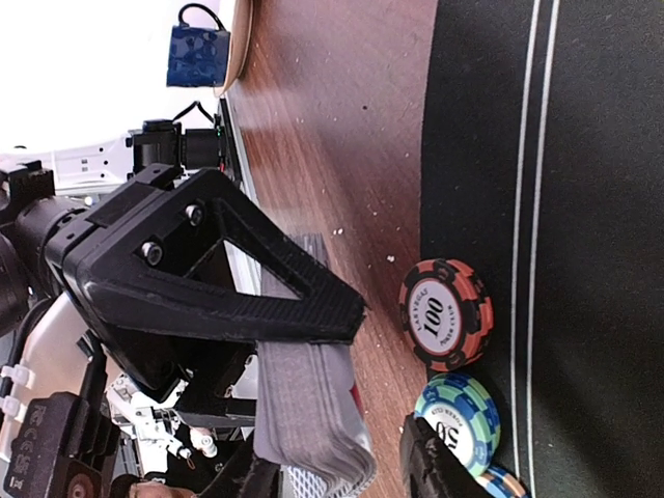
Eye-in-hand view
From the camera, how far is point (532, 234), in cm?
9.1
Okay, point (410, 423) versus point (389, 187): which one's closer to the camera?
point (410, 423)
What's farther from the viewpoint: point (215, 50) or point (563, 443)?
point (215, 50)
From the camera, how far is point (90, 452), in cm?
8.3
